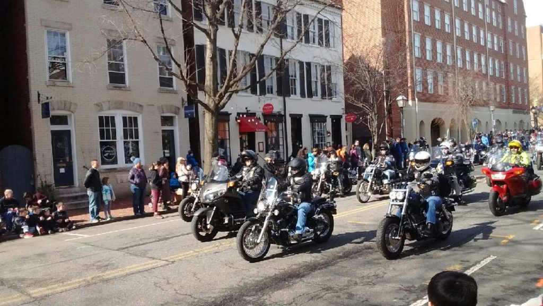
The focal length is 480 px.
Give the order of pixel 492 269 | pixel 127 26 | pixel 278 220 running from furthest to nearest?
pixel 127 26 → pixel 278 220 → pixel 492 269

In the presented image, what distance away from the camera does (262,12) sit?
25.2 metres

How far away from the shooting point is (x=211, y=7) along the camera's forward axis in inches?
625

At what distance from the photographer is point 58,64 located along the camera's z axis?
56.9ft

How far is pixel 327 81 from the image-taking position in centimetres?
2972

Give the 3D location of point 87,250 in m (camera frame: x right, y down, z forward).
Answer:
(-3.62, 1.92, 9.46)

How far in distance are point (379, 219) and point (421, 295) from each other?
17.5ft

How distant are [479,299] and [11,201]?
1156 cm

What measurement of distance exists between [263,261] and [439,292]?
5.36 metres

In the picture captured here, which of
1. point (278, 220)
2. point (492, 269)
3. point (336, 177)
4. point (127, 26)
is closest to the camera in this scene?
point (492, 269)

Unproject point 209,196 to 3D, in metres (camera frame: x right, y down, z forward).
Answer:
(-1.22, 0.85, 9.40)

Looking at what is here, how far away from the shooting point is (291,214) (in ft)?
26.5

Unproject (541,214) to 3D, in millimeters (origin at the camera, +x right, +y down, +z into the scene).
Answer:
(5949, 1351, 10594)

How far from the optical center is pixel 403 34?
3684cm

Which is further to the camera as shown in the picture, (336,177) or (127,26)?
(127,26)

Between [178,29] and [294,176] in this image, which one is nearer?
[294,176]

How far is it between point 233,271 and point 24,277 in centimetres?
335

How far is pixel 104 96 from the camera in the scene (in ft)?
60.5

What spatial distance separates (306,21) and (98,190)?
18.5 metres

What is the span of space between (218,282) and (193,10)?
16.7 meters

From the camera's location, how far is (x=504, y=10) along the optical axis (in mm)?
56438

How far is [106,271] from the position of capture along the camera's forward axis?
295 inches

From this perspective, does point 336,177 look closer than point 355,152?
Yes
